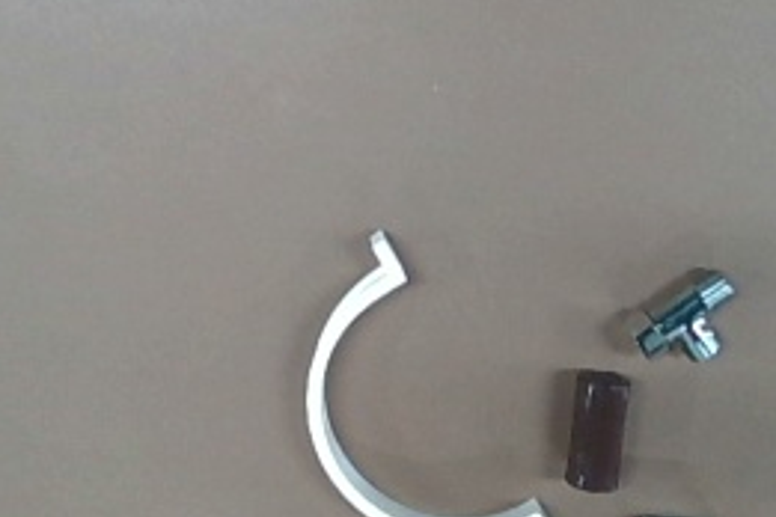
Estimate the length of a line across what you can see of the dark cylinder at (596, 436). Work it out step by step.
Actual size ≈ 6.5 cm
Opposite edges: (590, 491), (603, 373)
Apparent size = √((603 - 590)² + (491 - 373)²) = 119 px
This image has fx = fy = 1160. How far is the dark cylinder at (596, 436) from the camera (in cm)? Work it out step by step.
Distance from the camera = focal length · actual size / apparent size = 1160 · 6.5 / 119 = 63.4 cm
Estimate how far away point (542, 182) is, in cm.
62.3
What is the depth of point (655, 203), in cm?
62.2
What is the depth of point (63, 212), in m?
0.632
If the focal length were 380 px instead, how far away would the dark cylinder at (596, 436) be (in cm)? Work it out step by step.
Distance from the camera = focal length · actual size / apparent size = 380 · 6.5 / 119 = 20.8 cm
